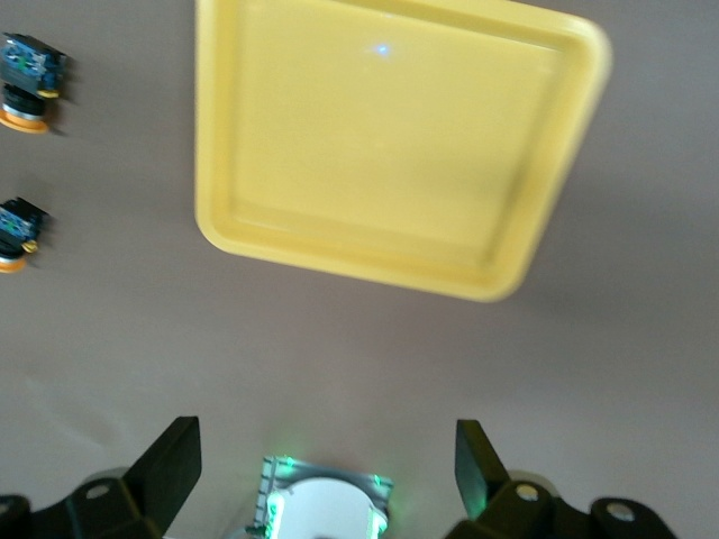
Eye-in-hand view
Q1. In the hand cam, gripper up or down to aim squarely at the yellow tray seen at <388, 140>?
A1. Up

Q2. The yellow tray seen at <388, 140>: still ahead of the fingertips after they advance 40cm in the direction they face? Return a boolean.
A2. False

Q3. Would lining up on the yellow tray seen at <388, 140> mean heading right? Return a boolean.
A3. True

